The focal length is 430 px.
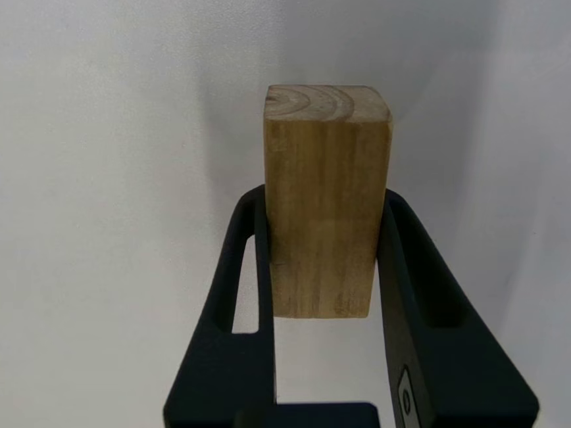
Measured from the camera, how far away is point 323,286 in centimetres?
11.3

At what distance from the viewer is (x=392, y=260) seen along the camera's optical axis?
9.4 cm

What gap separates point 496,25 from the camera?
0.388 feet

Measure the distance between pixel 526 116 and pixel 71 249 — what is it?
0.533 ft

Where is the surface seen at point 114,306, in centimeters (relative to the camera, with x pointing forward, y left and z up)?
(17.0, 6.8, -3.7)

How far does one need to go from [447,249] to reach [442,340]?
87 mm

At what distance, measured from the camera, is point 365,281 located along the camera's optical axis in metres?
0.113

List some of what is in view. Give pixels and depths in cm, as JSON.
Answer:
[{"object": "arched building block", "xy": [327, 199], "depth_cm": 10.1}]

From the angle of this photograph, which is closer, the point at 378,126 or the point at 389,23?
the point at 378,126

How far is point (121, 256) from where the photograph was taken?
0.158m

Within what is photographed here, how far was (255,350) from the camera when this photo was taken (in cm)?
7.3

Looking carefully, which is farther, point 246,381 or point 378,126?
point 378,126

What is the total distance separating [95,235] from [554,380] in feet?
0.669

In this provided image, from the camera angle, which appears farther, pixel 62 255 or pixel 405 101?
pixel 62 255

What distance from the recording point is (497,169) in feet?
0.455

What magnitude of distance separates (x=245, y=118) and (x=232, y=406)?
91 mm

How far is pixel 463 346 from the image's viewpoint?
0.236ft

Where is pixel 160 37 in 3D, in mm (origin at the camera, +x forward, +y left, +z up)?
(122, 36, 50)
